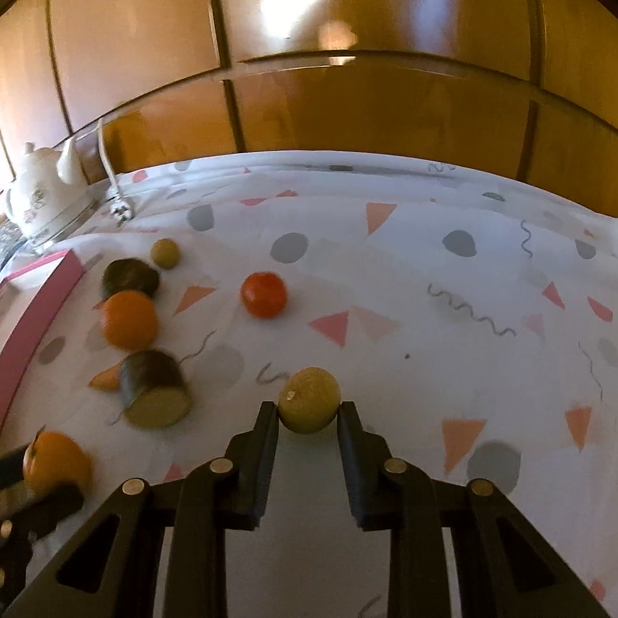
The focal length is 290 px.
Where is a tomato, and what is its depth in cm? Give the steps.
Position in the image: (264, 295)
Endpoints: (239, 295), (287, 295)
Apparent span = 287 - 239 = 48 px
Real span ~ 3.0 cm
Depth = focal length * real span / apparent span = 290 * 3.0 / 48 = 18.1 cm
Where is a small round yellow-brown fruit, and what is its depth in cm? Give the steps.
Position in the image: (309, 400)
Endpoints: (291, 430), (328, 372)
Apparent span = sqrt((328 - 291)**2 + (430 - 372)**2) = 69 px
Real span ~ 2.9 cm
Depth = focal length * real span / apparent span = 290 * 2.9 / 69 = 12.2 cm
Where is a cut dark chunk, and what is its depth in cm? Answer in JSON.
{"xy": [154, 390], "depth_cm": 11.7}
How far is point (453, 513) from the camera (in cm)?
6.3
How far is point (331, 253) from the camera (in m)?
0.22
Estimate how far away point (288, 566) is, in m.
0.09
